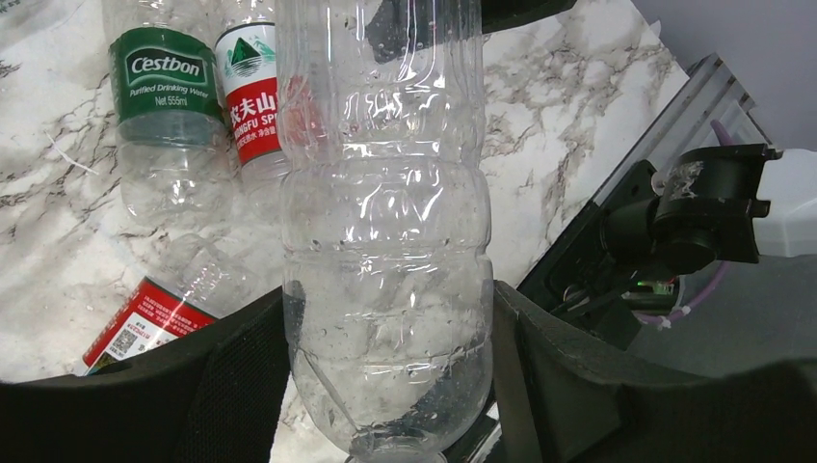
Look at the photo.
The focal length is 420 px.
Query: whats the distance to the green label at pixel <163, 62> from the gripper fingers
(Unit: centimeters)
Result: Roughly 22.1 centimeters
